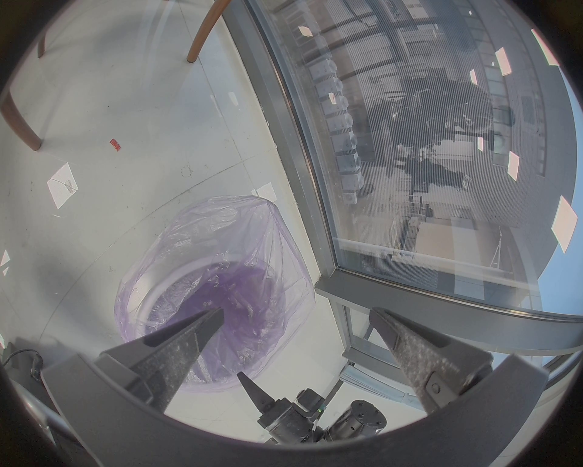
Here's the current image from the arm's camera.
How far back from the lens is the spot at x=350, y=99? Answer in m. The camera is separated from the spot at x=350, y=99 by 0.36 metres.
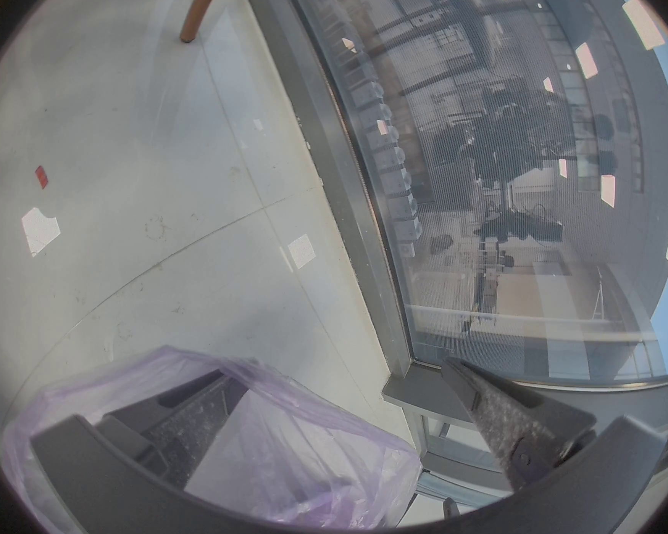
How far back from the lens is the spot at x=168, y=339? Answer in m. The camera is separated from the spot at x=168, y=339 by 0.20 metres.
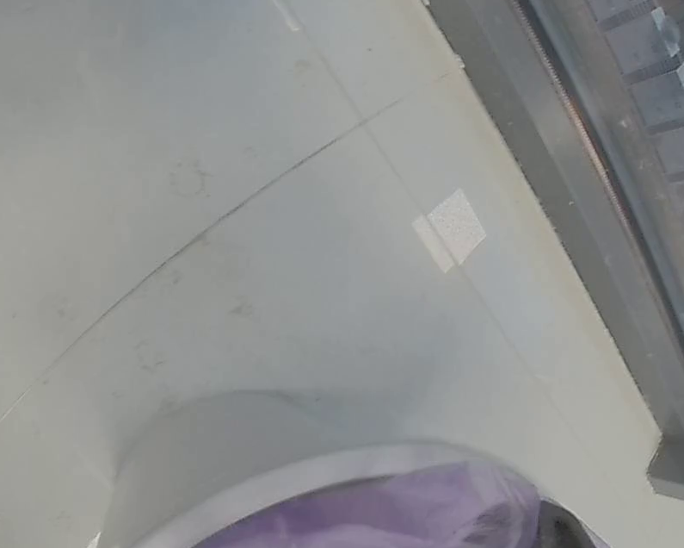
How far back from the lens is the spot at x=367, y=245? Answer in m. The camera is separated from the spot at x=367, y=245 by 0.41 metres.
